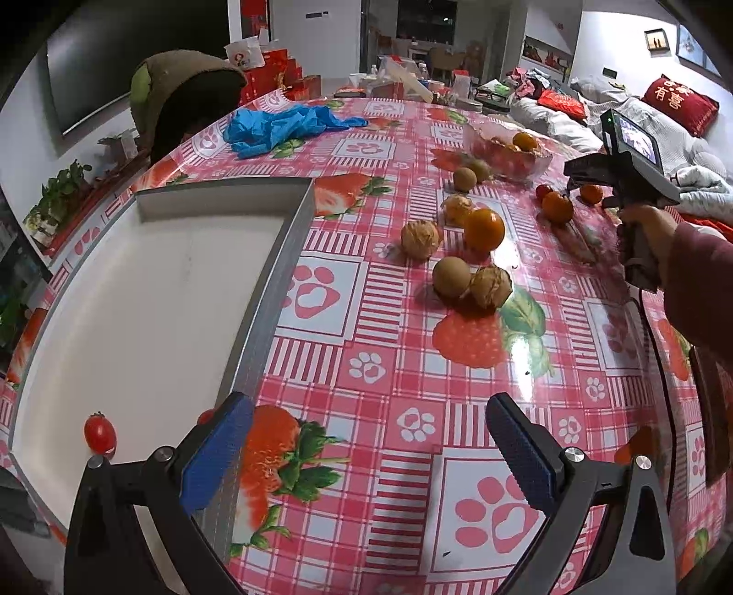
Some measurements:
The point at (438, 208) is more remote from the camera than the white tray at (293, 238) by 7.1 cm.
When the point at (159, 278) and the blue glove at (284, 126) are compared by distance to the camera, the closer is the point at (159, 278).
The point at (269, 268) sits 19.0 cm from the camera.
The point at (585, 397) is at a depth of 14.1 cm.
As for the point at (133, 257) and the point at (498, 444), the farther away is the point at (133, 257).
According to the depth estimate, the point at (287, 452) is 12.5 cm from the camera.
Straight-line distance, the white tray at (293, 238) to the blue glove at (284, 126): 26.0 cm.
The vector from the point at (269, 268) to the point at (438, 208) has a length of 16.1 cm.
